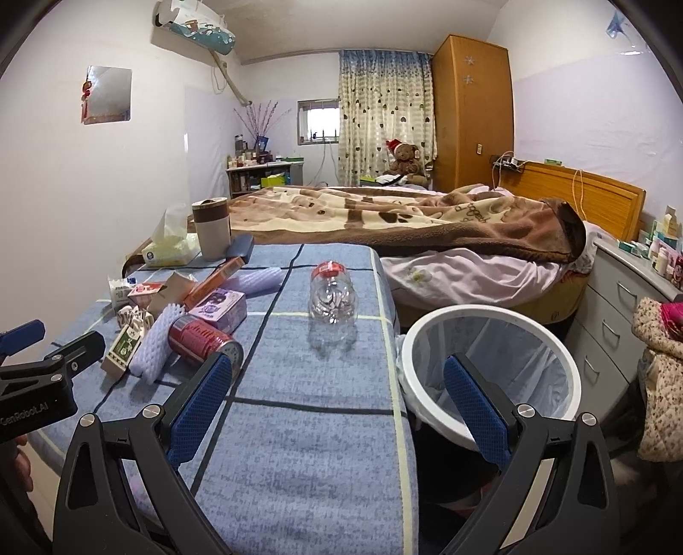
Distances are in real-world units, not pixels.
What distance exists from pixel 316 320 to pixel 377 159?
256.9cm

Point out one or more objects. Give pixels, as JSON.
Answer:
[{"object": "white bin", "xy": [491, 375]}]

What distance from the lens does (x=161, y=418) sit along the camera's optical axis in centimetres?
6.0

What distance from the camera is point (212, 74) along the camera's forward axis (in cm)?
165.0

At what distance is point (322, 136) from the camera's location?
2520 mm

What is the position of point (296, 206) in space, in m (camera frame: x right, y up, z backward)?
(-0.188, 0.374, -1.233)

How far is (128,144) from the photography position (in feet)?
3.44

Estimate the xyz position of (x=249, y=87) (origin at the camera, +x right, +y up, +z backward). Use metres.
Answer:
(-0.952, 2.193, -2.225)

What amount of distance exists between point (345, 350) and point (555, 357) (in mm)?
285

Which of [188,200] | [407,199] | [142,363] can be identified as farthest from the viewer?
[188,200]

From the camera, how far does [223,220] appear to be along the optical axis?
1.727 feet

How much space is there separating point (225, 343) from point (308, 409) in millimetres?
101

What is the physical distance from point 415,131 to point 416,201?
149.8 cm

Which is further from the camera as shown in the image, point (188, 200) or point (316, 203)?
point (188, 200)

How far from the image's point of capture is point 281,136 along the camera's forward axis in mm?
2503

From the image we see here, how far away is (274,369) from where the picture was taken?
0.27 metres

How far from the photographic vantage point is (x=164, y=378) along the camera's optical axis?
9.30 inches

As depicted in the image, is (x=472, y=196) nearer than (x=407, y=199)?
Yes
